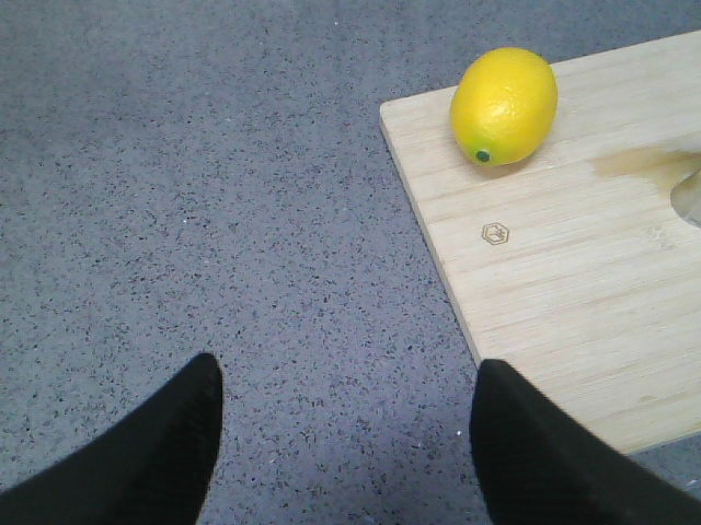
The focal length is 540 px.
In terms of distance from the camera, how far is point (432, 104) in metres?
0.41

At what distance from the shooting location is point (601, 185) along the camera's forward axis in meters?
0.36

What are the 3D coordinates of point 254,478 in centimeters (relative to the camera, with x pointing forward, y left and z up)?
(29.3, 5.2, -12.8)

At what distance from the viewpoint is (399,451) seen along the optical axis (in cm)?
29.5

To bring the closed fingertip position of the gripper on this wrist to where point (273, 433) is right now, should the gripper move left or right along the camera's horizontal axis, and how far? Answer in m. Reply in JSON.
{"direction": "left", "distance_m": 0.043}

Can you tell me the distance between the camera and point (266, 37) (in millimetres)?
500

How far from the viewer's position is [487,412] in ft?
0.35

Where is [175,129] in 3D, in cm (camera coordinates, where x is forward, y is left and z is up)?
(44.2, 14.3, 9.1)

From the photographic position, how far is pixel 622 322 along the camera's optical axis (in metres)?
0.31

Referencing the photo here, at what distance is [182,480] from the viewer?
89 mm

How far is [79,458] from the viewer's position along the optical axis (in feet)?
0.25

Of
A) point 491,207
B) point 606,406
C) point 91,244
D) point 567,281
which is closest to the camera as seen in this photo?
point 606,406

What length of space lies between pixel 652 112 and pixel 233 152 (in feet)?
1.03

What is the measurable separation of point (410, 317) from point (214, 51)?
0.31 metres

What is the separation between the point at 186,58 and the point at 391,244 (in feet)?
0.89

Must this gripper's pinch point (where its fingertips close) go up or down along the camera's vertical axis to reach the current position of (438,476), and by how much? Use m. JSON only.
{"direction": "down", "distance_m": 0.092}

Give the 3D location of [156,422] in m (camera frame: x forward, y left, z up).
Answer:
(0.084, 0.030, -0.028)

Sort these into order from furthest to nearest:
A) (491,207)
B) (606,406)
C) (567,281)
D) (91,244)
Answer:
(91,244) > (491,207) > (567,281) > (606,406)

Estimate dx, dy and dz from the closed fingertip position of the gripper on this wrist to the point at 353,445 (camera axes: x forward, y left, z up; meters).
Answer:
(0.182, -0.002, -0.080)

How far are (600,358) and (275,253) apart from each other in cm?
20.9

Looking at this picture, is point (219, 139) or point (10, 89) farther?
point (10, 89)

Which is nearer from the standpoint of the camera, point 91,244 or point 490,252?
point 490,252

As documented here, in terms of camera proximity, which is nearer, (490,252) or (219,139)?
(490,252)

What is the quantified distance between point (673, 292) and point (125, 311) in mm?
336

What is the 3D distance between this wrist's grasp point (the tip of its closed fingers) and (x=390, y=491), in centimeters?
19.6

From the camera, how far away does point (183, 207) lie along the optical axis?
39.7cm

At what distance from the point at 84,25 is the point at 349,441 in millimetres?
466
